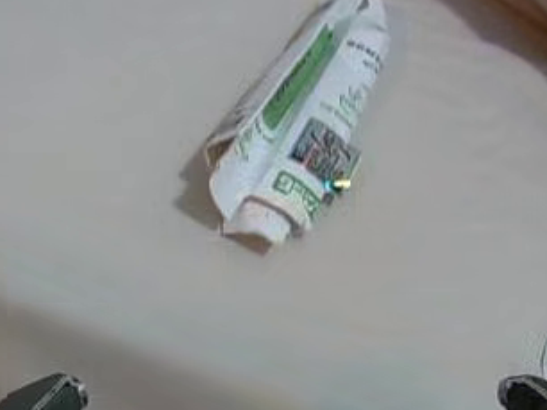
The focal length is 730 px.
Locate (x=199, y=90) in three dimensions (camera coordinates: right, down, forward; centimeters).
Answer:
(-3.0, -4.5, 29.0)

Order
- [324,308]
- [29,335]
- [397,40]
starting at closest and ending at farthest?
1. [29,335]
2. [324,308]
3. [397,40]

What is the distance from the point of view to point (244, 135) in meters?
0.269

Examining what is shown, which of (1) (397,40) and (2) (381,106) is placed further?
(1) (397,40)

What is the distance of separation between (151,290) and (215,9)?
0.510 ft

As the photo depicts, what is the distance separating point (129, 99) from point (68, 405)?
0.607ft

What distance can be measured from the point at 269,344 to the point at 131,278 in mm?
47

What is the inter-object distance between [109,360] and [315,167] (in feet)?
0.347

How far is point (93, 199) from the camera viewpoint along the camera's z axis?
0.788 ft

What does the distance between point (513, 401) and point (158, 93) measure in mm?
203

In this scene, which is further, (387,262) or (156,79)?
(156,79)

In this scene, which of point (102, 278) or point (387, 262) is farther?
point (387, 262)

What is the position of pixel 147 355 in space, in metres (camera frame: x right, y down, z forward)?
(-0.038, 0.044, 0.211)

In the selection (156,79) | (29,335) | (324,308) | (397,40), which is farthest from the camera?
(397,40)

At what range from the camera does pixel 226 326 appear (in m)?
0.223

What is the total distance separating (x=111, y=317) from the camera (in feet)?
0.703

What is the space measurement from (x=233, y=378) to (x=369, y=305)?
2.22 inches

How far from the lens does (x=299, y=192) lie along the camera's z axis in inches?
10.23

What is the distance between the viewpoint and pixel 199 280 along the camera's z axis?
23.1 centimetres

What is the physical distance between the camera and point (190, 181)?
25.6cm

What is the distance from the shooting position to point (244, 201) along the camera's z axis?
0.249 metres

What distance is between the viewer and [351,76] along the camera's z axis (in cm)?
31.0

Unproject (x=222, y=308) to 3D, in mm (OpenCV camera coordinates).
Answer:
(-17, 32, 226)
